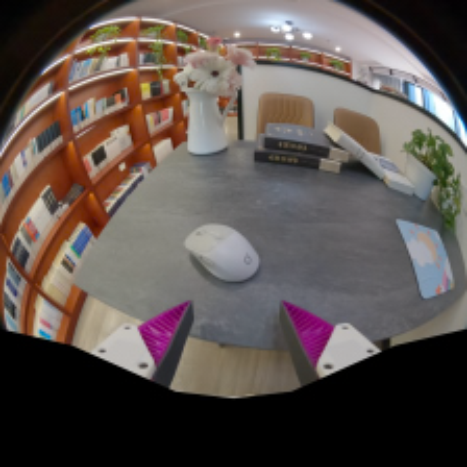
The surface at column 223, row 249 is 1.5 inches above the tabletop.
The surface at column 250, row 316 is 0.0 inches above the tabletop.
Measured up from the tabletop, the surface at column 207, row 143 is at 1.4 inches.
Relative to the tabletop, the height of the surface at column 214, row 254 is 1.4 inches.
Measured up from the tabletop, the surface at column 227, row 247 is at 1.5 inches.
